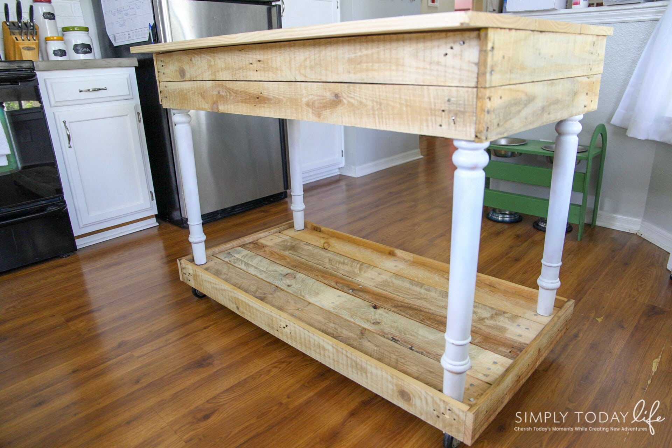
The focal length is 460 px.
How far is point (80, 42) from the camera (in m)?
2.439
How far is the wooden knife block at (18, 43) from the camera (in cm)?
227.1
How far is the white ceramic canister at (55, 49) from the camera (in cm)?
236.3
